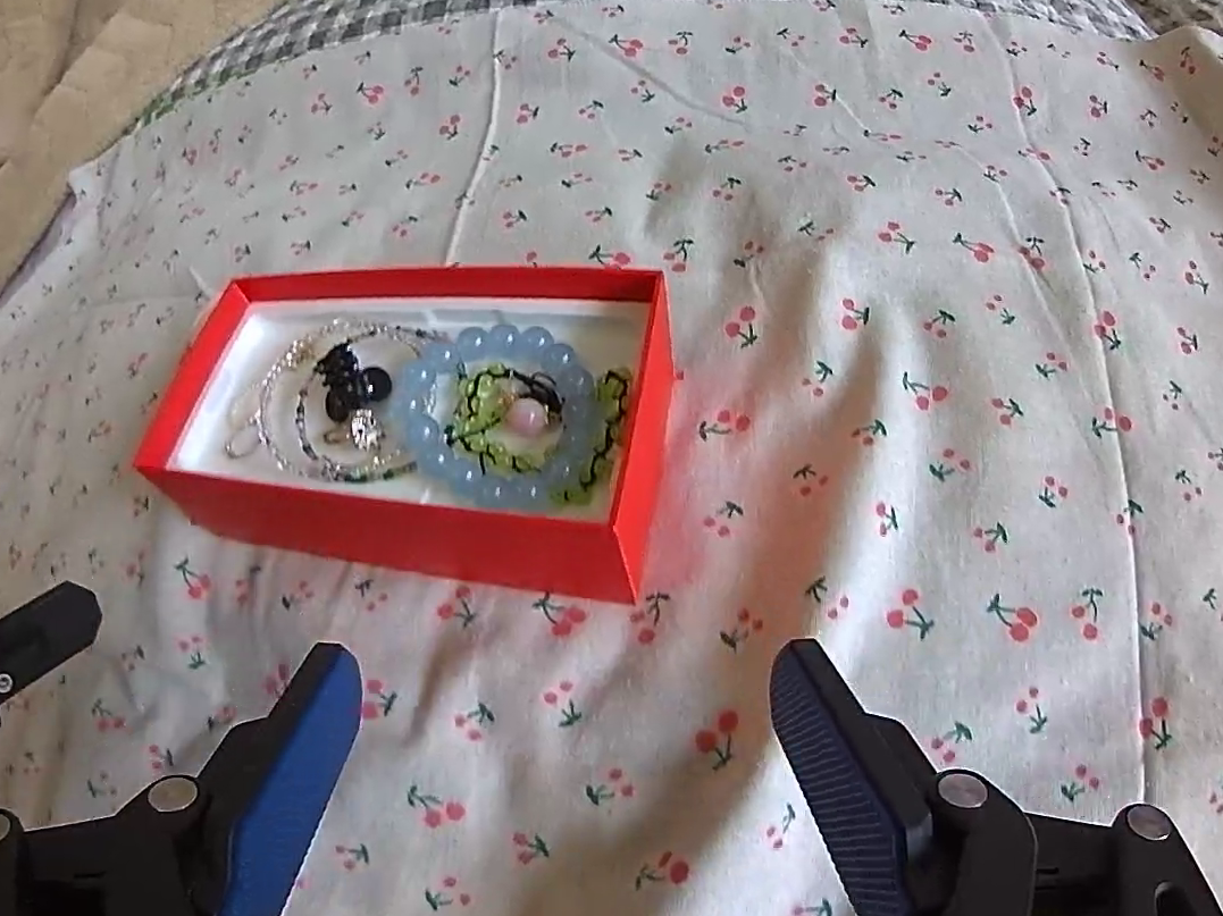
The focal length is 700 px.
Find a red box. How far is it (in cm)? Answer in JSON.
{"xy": [567, 555], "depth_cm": 19.5}
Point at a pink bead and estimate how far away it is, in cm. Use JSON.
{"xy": [522, 417], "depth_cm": 21.7}
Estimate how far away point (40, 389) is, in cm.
36.5
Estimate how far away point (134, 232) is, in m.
0.399
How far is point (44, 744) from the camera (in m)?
0.230
